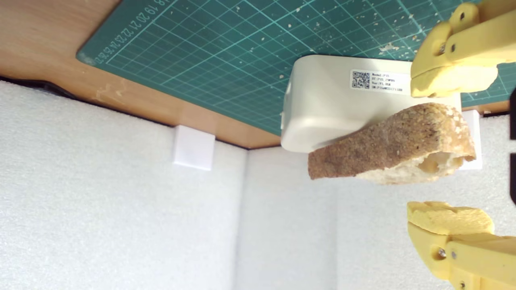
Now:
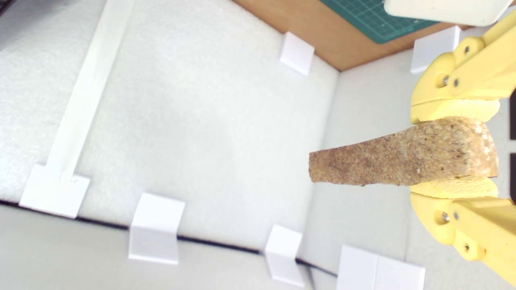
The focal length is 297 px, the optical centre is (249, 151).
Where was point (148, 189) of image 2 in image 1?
out of view
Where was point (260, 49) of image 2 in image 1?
[146, 155]
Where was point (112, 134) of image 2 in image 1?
out of view
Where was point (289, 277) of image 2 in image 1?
out of view
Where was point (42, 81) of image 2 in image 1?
out of view
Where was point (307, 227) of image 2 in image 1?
out of view
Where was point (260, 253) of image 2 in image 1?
out of view
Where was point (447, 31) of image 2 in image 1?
hidden
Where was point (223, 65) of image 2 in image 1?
[94, 193]
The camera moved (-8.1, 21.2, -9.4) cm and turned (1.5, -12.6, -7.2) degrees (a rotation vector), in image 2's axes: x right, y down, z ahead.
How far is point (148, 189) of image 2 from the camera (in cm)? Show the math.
Match in image 1: out of view, so can't triangulate
Depth: about 48.0 cm
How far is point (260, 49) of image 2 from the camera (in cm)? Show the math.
Match in image 1: (146, 155)
Lens distortion: small
Without the rotation = (146, 155) rotated by (-1.5, 12.6, 7.2) degrees = (215, 154)
Shift in y = 154 - 49 = 105 px
Pixels from centre = 154 - 151 = 3 px
Depth = (focal length * move down - pixels from centre * move ahead) / shift = (297 * 21.2 - 3 * (-9.4)) / 105 = (6296.4 - (-28.2)) / 105 = 6324.6 / 105 = 60.2 cm
